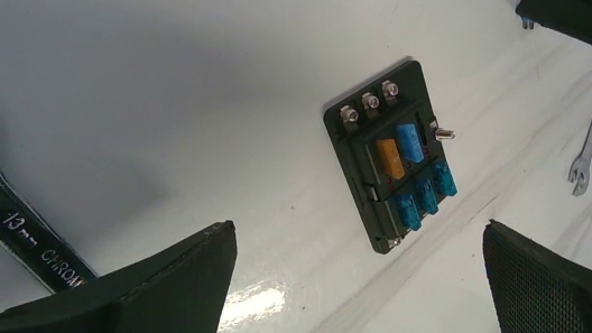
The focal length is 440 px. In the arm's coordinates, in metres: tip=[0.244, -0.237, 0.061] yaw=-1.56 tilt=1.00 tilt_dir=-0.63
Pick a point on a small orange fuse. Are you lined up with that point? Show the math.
Small orange fuse: pixel (387, 149)
Spot straight below the gripper: (260, 204)
Gap right in the picture ≈ 0.048 m
Gap up in the picture ≈ 0.022 m
Picture right, in the arm's axes = (cos(yaw), sin(yaw)) = (cos(-1.56), sin(-1.56)) = (0.011, -1.000)
Picture up, in the arm's axes = (-sin(yaw), cos(yaw)) = (1.000, 0.011)
Move = gap right * picture right + gap up * picture up = 0.048 * (0.011, -1.000) + 0.022 * (1.000, 0.011) = (0.023, -0.048) m
Target = tip + move = (0.244, -0.237) + (0.023, -0.048) = (0.267, -0.285) m
Length of the move = sqrt(0.023^2 + (-0.048)^2) = 0.053 m
Lined up (within 0.02 m)? 0.053 >= 0.02, so no
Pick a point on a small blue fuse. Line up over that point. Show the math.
Small blue fuse: pixel (407, 209)
Spot straight below the gripper: (260, 204)
Gap right in the picture ≈ 0.064 m
Gap up in the picture ≈ -0.007 m
Picture right, in the arm's axes = (cos(yaw), sin(yaw)) = (cos(-1.56), sin(-1.56)) = (0.011, -1.000)
Picture up, in the arm's axes = (-sin(yaw), cos(yaw)) = (1.000, 0.011)
Move = gap right * picture right + gap up * picture up = 0.064 * (0.011, -1.000) + (-0.007) * (1.000, 0.011) = (-0.006, -0.064) m
Target = tip + move = (0.244, -0.237) + (-0.006, -0.064) = (0.238, -0.301) m
Length of the move = sqrt((-0.006)^2 + (-0.064)^2) = 0.064 m
Lined up already (within 0.02 m)? 0.064 >= 0.02, so no
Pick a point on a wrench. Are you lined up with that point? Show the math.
Wrench: pixel (579, 175)
Spot straight below the gripper: (260, 204)
Gap right in the picture ≈ 0.327 m
Gap up in the picture ≈ -0.017 m (measured parallel to the ground, though from here the point appears above the landing spot)
Picture right, in the arm's axes = (cos(yaw), sin(yaw)) = (cos(-1.56), sin(-1.56)) = (0.011, -1.000)
Picture up, in the arm's axes = (-sin(yaw), cos(yaw)) = (1.000, 0.011)
Move = gap right * picture right + gap up * picture up = 0.327 * (0.011, -1.000) + (-0.017) * (1.000, 0.011) = (-0.013, -0.327) m
Target = tip + move = (0.244, -0.237) + (-0.013, -0.327) = (0.231, -0.564) m
Length of the move = sqrt((-0.013)^2 + (-0.327)^2) = 0.327 m
Lined up (within 0.02 m)? 0.327 >= 0.02, so no
